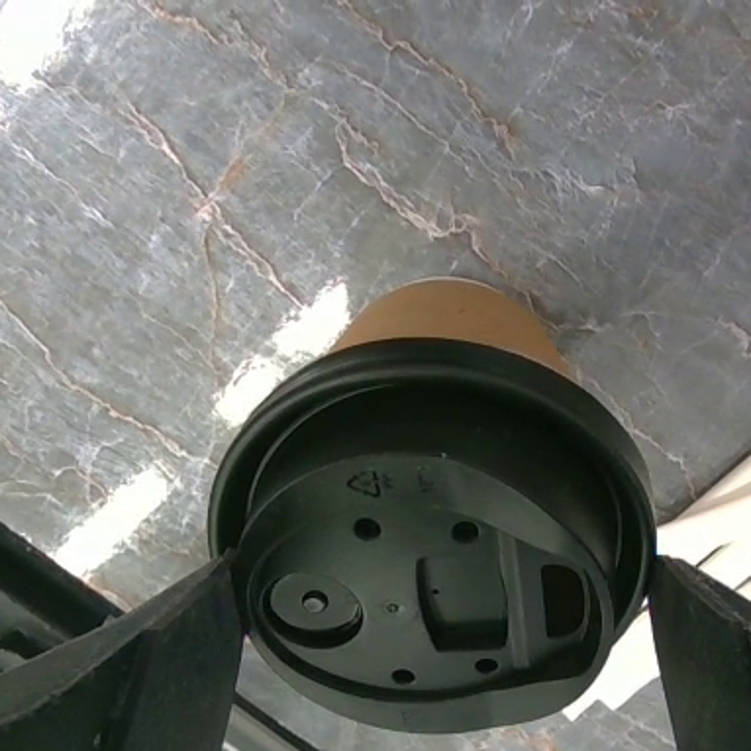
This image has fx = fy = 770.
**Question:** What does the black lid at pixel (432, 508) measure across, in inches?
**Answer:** 3.3

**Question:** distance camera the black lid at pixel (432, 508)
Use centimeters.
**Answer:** 12.6

